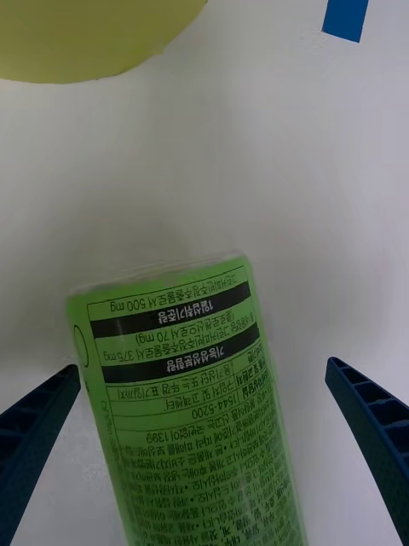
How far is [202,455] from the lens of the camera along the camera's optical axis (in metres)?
0.091

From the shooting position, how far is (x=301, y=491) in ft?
0.543

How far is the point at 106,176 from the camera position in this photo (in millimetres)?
147

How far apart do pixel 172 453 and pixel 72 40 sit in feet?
0.467

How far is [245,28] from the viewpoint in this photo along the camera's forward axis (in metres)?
0.151

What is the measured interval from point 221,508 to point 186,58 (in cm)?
17.2

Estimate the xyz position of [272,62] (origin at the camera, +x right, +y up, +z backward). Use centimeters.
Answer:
(3.2, 9.8, -15.3)

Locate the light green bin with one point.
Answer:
(86, 34)

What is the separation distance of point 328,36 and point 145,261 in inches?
5.37

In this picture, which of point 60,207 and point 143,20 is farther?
point 60,207

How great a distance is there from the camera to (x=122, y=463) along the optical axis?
0.096 m

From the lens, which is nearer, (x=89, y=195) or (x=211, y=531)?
(x=211, y=531)

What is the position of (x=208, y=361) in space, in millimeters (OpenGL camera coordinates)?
(1, -24, -91)

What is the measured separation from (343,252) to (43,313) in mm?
143

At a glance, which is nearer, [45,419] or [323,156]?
[45,419]

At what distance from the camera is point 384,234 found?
0.164 m

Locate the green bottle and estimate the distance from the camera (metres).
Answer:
(196, 409), 0.090 metres

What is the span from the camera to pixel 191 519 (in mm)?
92

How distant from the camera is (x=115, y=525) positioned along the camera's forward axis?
155 mm
